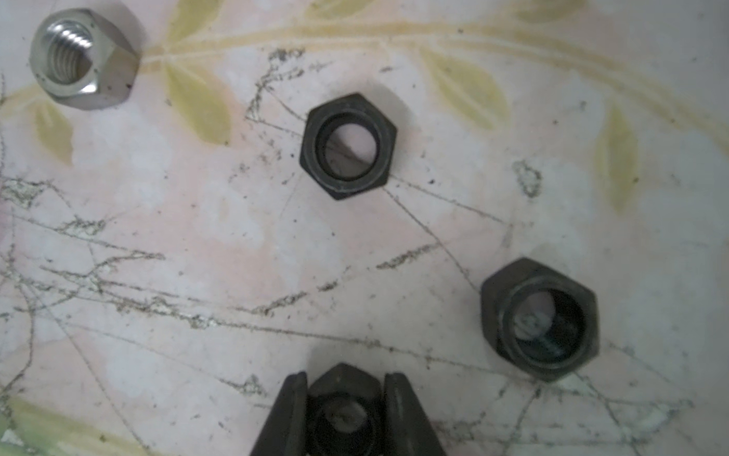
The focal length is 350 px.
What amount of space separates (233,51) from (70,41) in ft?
0.149

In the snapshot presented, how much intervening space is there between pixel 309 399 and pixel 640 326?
0.289 ft

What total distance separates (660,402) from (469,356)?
0.159ft

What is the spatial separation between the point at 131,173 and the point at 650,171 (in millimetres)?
146

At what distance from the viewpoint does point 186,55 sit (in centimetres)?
9.9

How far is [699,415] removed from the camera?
99 mm

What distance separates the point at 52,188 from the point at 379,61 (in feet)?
0.353

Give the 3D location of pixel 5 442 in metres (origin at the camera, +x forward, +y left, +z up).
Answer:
(0.108, 0.113, -0.063)

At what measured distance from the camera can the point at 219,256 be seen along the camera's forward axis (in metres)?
0.102

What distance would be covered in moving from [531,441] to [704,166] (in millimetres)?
81

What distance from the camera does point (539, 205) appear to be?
0.098 m

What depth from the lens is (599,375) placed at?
10.0 cm

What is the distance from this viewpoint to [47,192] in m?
0.103

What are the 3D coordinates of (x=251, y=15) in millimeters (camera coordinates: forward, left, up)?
(97, 34, 59)

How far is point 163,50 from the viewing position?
0.099m

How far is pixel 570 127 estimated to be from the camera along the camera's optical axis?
9.6 cm

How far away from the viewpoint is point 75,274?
0.341 ft

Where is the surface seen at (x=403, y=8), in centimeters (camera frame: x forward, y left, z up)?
(9.6, -1.1, 5.8)
